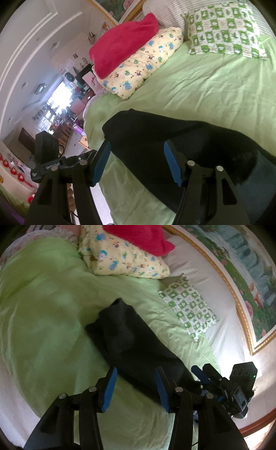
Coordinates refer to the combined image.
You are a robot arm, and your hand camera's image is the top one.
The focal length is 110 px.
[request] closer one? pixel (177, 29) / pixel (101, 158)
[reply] I'd say pixel (101, 158).
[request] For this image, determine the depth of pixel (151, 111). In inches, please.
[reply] Approximately 12.5 inches.
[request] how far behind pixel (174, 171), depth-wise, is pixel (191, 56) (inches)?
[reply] Roughly 11.3 inches.
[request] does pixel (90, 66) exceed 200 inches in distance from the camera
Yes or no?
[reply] no
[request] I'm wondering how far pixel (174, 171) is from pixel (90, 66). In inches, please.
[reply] approx 110.3 inches
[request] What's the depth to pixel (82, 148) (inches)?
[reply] Around 95.8 inches.
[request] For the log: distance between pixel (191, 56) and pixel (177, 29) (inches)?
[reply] Somewhere around 7.7 inches.
